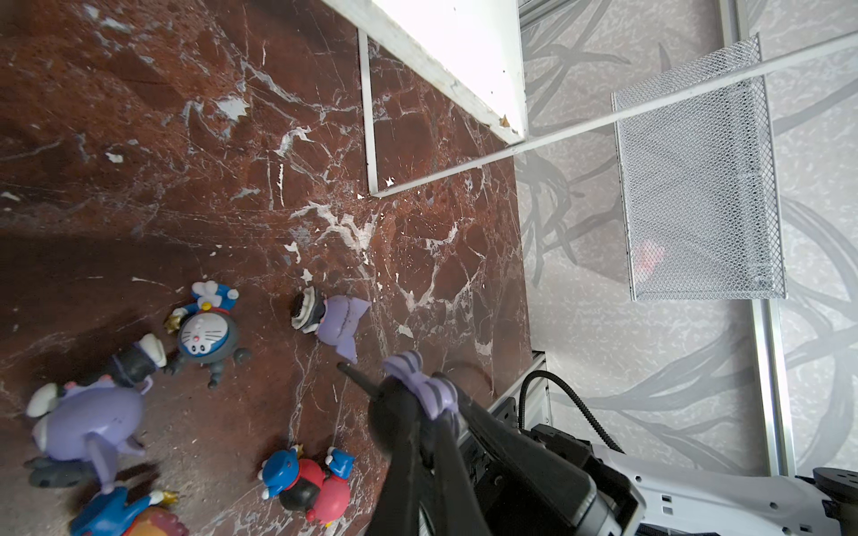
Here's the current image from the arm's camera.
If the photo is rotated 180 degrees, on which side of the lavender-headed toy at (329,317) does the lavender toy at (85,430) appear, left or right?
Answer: right
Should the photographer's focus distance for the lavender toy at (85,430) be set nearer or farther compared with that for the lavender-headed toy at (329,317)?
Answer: nearer
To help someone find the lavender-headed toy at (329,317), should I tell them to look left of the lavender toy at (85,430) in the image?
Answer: no
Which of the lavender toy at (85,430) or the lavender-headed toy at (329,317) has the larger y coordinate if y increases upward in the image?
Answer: the lavender-headed toy
